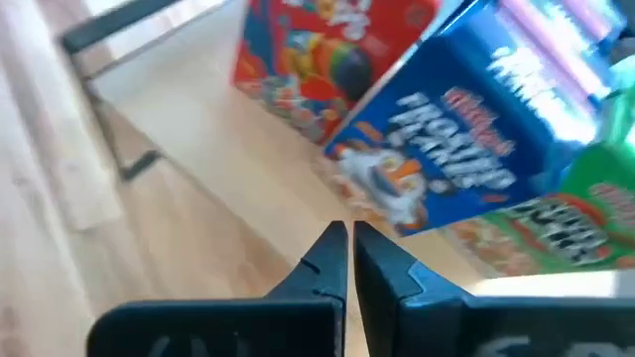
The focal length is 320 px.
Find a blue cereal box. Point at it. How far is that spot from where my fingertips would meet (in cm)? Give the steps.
Where the fingertips would meet: at (353, 233), depth ≈ 10.9 cm
Blue cereal box: at (461, 142), depth ≈ 12.8 cm
Ahead = object depth − fingertip depth = 12.8 − 10.9 = 1.9 cm
Right of the fingertips ≈ 4.5 cm
Down from the fingertips ≈ -3.3 cm
Total distance = √(ahead² + right² + down²) = √(1.9² + 4.5² + (-3.3)²) = 5.9 cm
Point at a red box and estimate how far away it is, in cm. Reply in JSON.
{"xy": [322, 45], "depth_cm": 15.1}
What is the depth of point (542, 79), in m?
0.117
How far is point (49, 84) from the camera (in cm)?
30.2
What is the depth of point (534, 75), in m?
0.116
